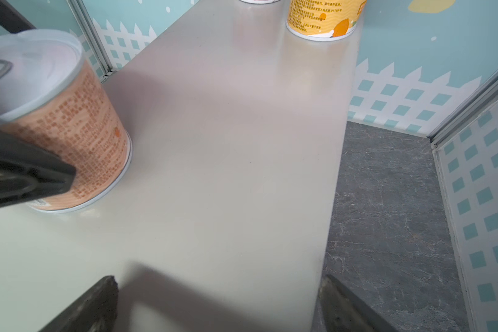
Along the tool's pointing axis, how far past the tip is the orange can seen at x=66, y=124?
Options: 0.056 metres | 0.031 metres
0.031 metres
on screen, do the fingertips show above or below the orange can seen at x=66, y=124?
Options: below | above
below
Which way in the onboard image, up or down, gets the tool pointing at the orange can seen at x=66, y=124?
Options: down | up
up
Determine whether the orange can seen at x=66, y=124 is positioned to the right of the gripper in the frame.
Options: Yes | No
No
